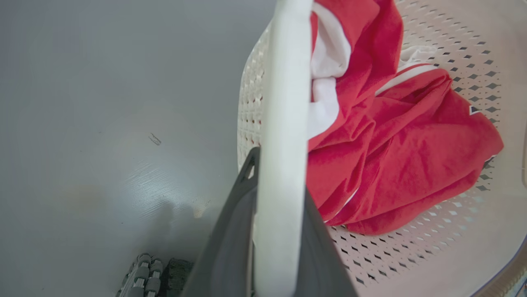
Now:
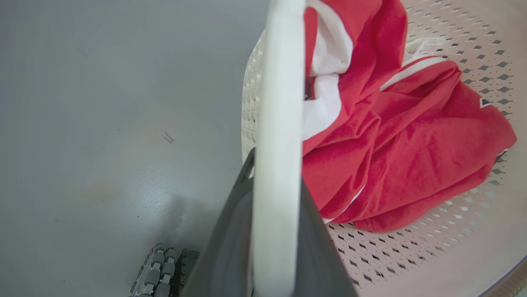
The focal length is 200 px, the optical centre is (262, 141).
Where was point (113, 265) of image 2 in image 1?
[95, 273]
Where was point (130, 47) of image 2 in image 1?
[113, 36]
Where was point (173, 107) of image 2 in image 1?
[161, 106]
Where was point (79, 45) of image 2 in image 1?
[53, 32]
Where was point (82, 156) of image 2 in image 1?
[59, 158]
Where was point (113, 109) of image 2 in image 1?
[93, 107]
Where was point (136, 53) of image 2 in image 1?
[120, 43]
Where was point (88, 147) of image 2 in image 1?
[65, 148]
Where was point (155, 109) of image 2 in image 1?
[141, 107]
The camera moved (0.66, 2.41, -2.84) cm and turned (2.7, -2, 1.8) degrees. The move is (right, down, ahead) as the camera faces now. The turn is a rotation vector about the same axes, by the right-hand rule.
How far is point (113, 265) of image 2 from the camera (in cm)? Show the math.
In image 1: (95, 273)
Lens distortion: too large to triangulate
Depth ≈ 36.5 cm
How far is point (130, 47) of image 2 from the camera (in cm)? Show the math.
In image 1: (113, 36)
Lens distortion: too large to triangulate
Depth ≈ 33.4 cm
